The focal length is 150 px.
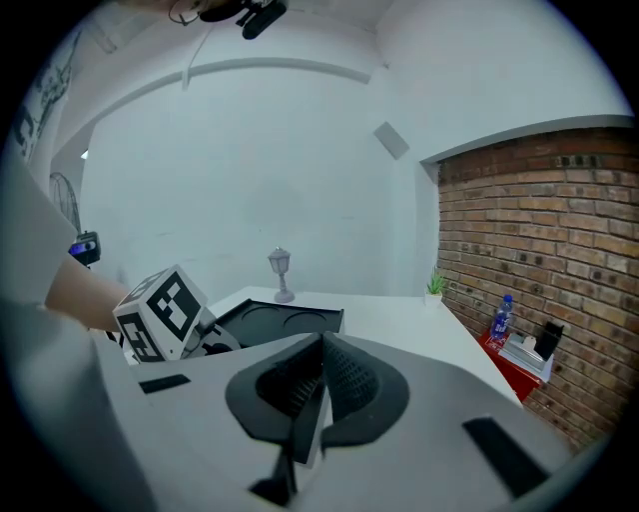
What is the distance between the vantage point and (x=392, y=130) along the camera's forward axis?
0.762 m

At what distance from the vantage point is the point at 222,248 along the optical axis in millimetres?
784

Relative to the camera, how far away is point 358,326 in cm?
42.1

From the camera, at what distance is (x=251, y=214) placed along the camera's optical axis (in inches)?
31.33

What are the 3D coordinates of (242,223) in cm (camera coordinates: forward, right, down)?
(79.1, -43.5, -18.8)

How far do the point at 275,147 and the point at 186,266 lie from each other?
35.13 inches

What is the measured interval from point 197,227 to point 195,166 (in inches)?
14.51

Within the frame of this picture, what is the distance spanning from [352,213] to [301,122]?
0.682m

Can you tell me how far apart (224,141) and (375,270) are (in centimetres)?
131.1

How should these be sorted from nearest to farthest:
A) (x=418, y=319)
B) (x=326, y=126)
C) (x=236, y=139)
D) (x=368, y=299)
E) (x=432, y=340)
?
(x=432, y=340)
(x=418, y=319)
(x=368, y=299)
(x=236, y=139)
(x=326, y=126)

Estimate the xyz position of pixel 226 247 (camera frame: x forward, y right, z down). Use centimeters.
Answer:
(79.0, -53.4, -5.3)

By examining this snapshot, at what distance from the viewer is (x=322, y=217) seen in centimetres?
90.1

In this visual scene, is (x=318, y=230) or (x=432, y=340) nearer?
(x=432, y=340)

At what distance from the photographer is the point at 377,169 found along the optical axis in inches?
37.06

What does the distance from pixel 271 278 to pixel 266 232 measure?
27.5cm

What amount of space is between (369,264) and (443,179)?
0.829 m

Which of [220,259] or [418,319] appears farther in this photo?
[220,259]

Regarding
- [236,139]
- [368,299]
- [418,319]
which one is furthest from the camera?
[236,139]

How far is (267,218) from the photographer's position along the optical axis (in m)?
0.822

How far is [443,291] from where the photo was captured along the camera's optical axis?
91.6 cm

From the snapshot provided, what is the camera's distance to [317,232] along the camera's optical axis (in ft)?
2.975

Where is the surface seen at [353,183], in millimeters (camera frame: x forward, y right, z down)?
(914, 229, -478)

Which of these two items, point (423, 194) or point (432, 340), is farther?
point (423, 194)
